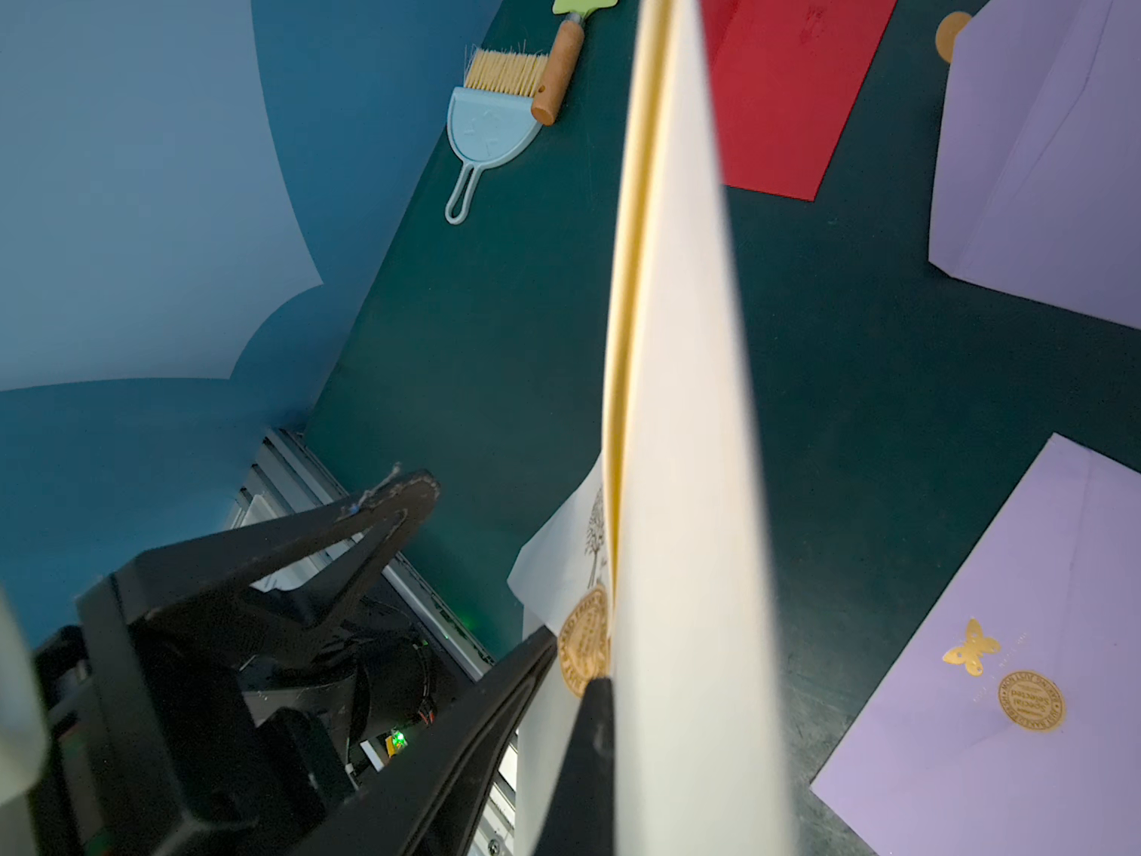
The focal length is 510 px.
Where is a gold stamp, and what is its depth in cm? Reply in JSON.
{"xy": [1032, 702], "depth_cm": 24.9}
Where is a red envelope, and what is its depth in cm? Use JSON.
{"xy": [790, 51], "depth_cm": 35.8}
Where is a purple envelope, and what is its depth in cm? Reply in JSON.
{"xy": [1133, 130], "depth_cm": 26.4}
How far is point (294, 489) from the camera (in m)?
0.531
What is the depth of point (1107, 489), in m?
0.248
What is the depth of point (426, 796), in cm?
8.4
